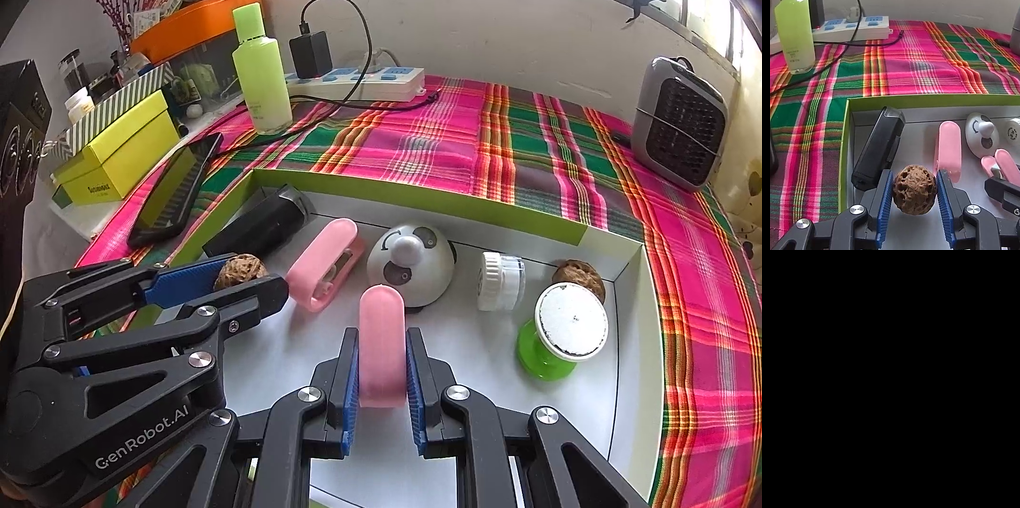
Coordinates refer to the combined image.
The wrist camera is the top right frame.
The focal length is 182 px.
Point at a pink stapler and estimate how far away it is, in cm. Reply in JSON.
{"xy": [949, 146], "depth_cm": 13.4}
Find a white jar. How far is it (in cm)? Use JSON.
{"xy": [1019, 130], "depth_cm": 15.4}
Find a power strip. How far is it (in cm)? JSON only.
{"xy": [852, 28], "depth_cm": 27.1}
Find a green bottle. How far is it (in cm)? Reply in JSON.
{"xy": [795, 25], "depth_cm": 16.7}
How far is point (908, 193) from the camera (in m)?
0.100
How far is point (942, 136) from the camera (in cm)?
13.8
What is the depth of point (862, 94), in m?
0.196
